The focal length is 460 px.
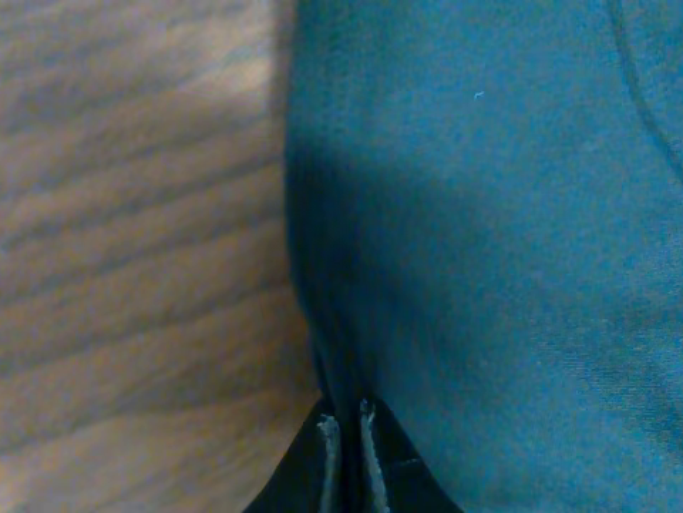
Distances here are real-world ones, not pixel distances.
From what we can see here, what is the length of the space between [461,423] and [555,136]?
68 millimetres

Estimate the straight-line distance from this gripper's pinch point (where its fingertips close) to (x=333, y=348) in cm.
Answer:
1.5

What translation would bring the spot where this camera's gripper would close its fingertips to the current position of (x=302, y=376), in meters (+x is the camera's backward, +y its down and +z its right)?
(-0.004, -0.008, -0.010)

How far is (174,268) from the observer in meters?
0.097

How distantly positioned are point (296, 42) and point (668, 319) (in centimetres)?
10.6

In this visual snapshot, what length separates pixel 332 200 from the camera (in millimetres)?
100

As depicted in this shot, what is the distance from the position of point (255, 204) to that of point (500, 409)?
0.070 m

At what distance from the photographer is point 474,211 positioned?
10.2 cm

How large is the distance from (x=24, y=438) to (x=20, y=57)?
0.252 ft

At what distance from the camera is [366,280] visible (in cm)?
10.0

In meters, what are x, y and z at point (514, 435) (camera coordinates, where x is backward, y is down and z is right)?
(-0.102, 0.040, 0.039)

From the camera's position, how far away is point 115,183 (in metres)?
0.096

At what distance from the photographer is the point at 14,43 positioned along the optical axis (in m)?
0.094

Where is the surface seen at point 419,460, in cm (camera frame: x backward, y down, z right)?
(-6.8, 3.0, 1.1)

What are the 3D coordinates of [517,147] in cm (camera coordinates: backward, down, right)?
(-10.3, -2.5, 4.0)

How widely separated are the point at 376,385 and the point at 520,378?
3.3 cm

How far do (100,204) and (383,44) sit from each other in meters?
0.069

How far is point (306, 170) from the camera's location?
9.9 centimetres

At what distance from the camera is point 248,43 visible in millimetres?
99

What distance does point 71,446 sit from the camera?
0.094 m

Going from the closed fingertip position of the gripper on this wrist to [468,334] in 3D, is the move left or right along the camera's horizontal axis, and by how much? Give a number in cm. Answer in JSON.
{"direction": "right", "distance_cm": 2.7}
